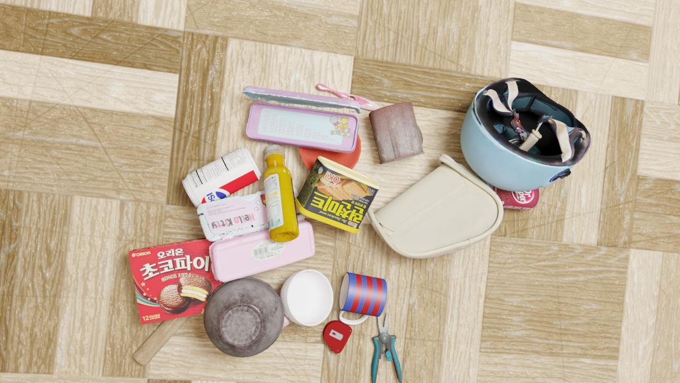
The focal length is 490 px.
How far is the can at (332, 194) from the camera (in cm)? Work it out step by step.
Edge pixels: (305, 180), (367, 211)
Physical size ≈ 13.1 cm
Size in the image = √((367 − 305)² + (211 − 180)²) = 69 px
Depth = focal length × physical size / size in the image = 490 × 13.1 / 69 = 93.0 cm
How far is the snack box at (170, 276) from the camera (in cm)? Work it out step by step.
Edge pixels: (136, 298), (222, 283)
Physical size ≈ 16.1 cm
Size in the image = √((222 − 136)² + (298 − 283)²) = 87 px
Depth = focal length × physical size / size in the image = 490 × 16.1 / 87 = 90.7 cm
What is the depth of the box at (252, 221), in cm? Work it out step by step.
Edge pixels: (209, 255), (312, 228)
Physical size ≈ 19.7 cm
Size in the image = √((312 − 209)² + (255 − 228)²) = 106 px
Depth = focal length × physical size / size in the image = 490 × 19.7 / 106 = 91.1 cm
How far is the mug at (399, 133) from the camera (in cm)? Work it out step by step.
Edge pixels: (390, 105), (403, 158)
Physical size ≈ 11.0 cm
Size in the image = √((403 − 390)² + (158 − 105)²) = 55 px
Depth = focal length × physical size / size in the image = 490 × 11.0 / 55 = 98.0 cm
